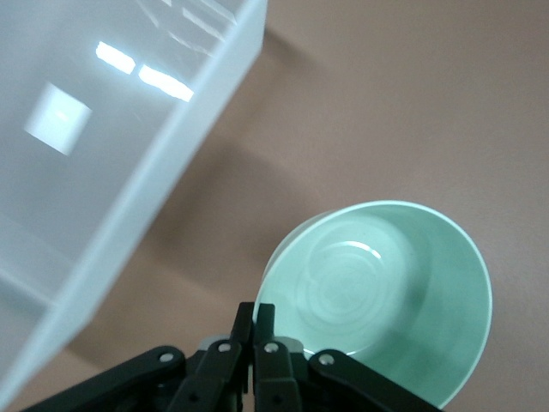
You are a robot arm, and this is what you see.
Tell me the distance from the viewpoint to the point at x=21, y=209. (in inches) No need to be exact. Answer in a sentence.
The z-distance from the camera to the point at x=21, y=209 is 11 inches.

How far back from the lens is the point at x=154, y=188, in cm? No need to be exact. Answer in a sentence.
In camera coordinates, the point at x=154, y=188 has a depth of 23 centimetres.

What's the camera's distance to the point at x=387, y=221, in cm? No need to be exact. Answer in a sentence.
The estimated depth of the point at x=387, y=221 from the camera is 19 centimetres.

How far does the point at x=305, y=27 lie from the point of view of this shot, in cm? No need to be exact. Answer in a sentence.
The point at x=305, y=27 lies at roughly 27 centimetres from the camera.

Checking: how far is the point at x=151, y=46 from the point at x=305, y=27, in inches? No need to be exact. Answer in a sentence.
The point at x=151, y=46 and the point at x=305, y=27 are 5 inches apart.

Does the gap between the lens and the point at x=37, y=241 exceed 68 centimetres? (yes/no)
No.

